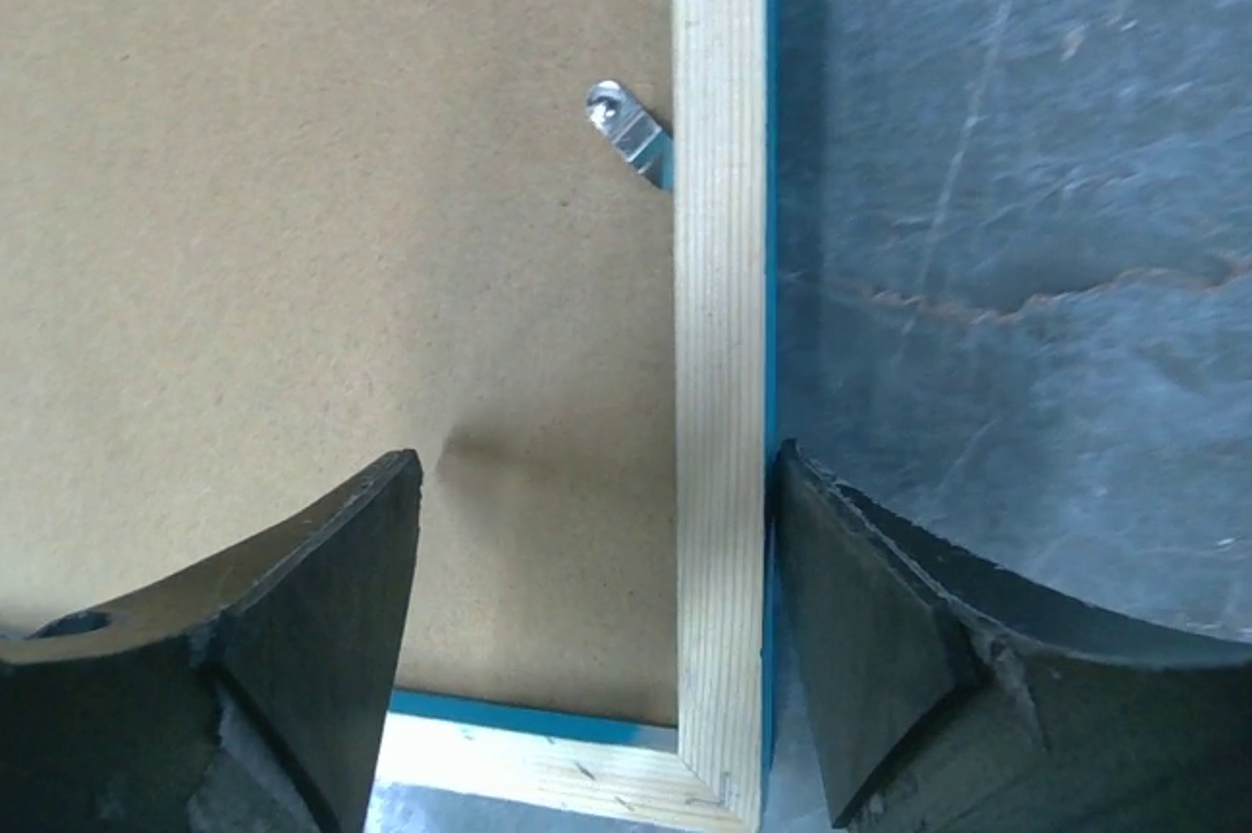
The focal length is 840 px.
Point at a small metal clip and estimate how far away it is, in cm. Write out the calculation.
Position in the image: (616, 110)
Edge pixels: (590, 90), (672, 171)
Size in the image = √((672 − 590)² + (171 − 90)²) = 115 px
Real size ≈ 2.2 cm
Distance = focal length × real size / size in the image = 840 × 2.2 / 115 = 16.1 cm
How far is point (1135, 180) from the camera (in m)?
0.13
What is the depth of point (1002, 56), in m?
0.14
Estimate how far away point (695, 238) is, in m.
0.14
